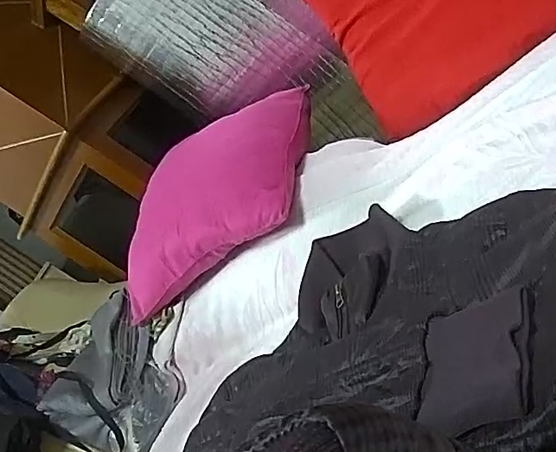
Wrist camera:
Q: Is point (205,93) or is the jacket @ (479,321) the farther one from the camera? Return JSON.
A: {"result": "point (205,93)"}
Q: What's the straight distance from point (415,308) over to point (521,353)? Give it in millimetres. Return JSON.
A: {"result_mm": 149}
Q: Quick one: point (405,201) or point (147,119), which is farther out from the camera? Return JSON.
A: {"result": "point (147,119)"}
